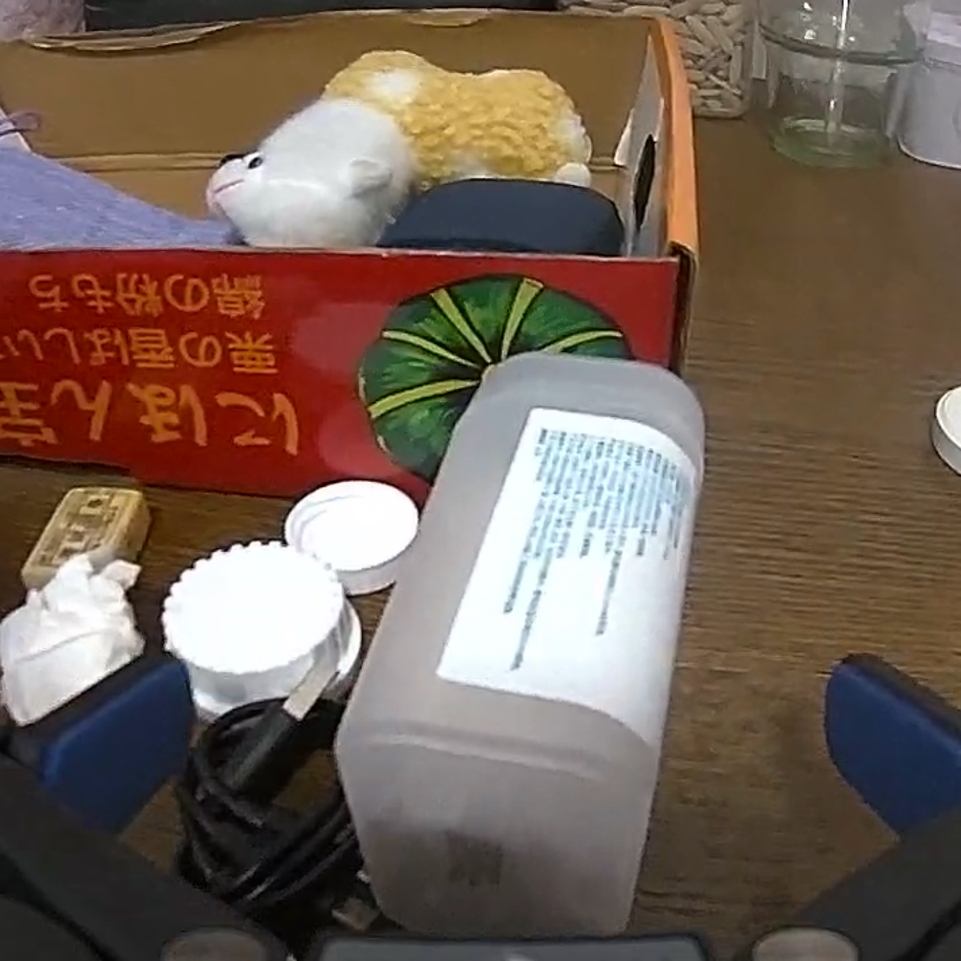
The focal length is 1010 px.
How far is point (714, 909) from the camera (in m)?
0.158
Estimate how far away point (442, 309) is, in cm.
20.7
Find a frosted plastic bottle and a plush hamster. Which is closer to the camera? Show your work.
Frosted plastic bottle: pixel (501, 732), depth ≈ 11.6 cm
Plush hamster: pixel (328, 177), depth ≈ 31.0 cm
Comparison: 11.6 < 31.0
Answer: frosted plastic bottle
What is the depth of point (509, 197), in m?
0.323
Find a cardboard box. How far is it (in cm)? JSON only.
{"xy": [269, 371], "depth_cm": 22.1}
